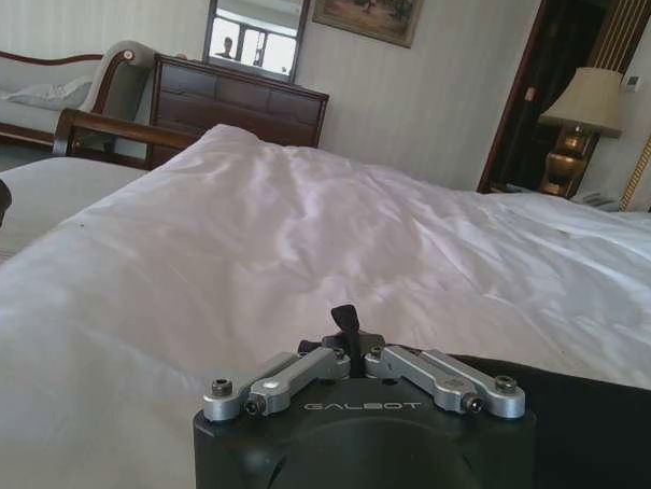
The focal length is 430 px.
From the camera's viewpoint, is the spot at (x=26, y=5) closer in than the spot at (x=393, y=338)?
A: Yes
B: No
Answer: B: No
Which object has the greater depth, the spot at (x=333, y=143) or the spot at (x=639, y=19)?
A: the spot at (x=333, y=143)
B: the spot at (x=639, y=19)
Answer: A: the spot at (x=333, y=143)
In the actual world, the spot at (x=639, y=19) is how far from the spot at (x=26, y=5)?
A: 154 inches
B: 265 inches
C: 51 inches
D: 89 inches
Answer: A: 154 inches
